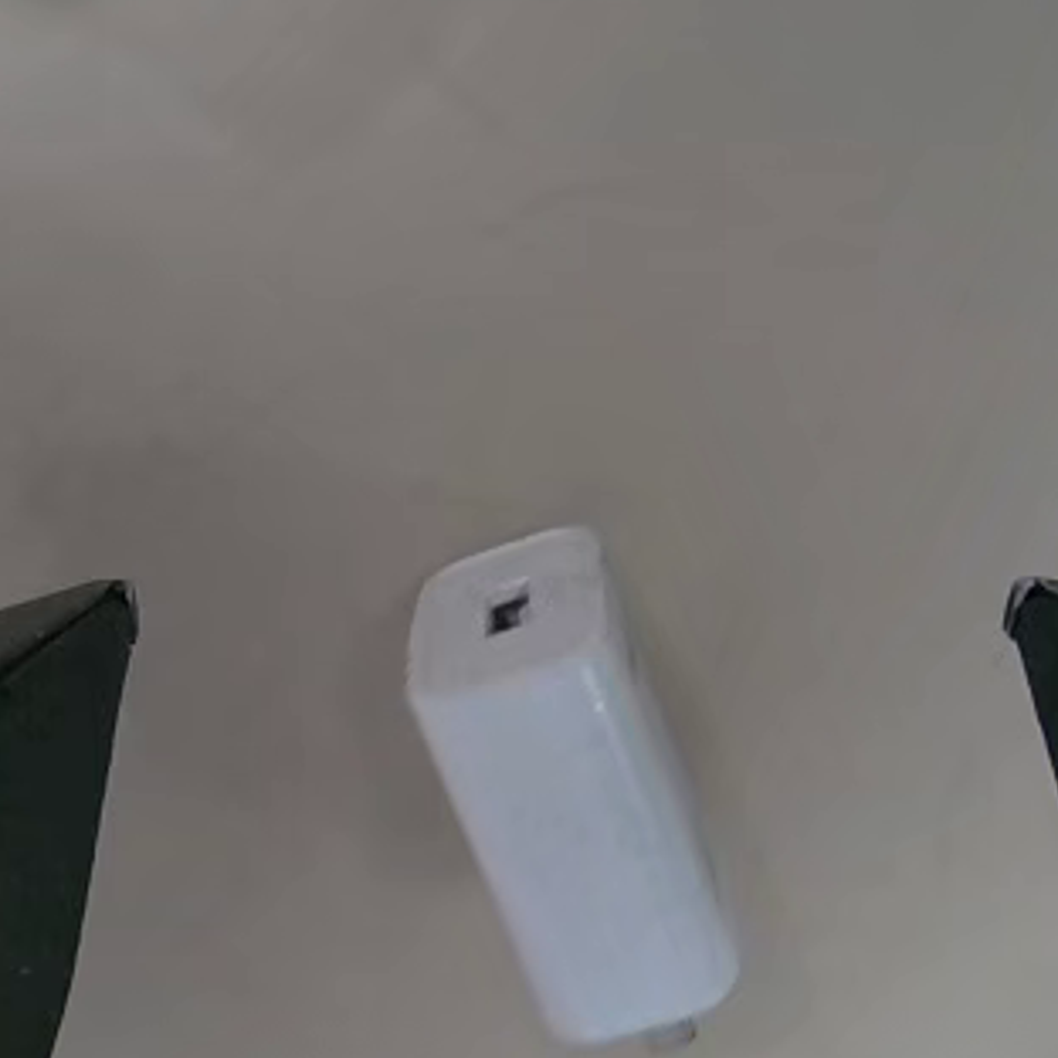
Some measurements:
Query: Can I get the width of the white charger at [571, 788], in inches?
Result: 0.9in
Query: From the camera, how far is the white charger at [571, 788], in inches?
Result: 5.3in
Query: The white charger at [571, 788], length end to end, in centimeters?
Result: 5.6cm
